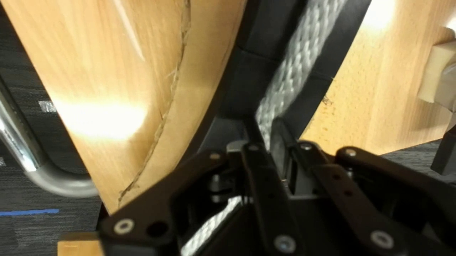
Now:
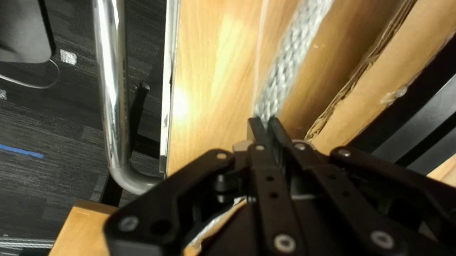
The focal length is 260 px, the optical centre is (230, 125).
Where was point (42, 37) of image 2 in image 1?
out of view
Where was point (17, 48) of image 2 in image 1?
out of view
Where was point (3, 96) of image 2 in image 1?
[2, 163]
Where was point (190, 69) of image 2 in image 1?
[29, 12]
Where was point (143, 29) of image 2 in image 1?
hidden
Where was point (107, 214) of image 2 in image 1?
[97, 240]
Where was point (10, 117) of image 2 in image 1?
[15, 182]
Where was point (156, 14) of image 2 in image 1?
hidden
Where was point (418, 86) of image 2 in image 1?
out of view
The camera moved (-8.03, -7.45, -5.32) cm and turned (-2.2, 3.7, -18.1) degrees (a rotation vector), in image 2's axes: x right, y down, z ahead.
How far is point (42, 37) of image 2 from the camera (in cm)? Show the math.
Same point in image 1: out of view, so can't triangulate
Depth ≈ 32.0 cm
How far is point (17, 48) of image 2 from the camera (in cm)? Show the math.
Same point in image 1: out of view, so can't triangulate
Depth ≈ 32.3 cm
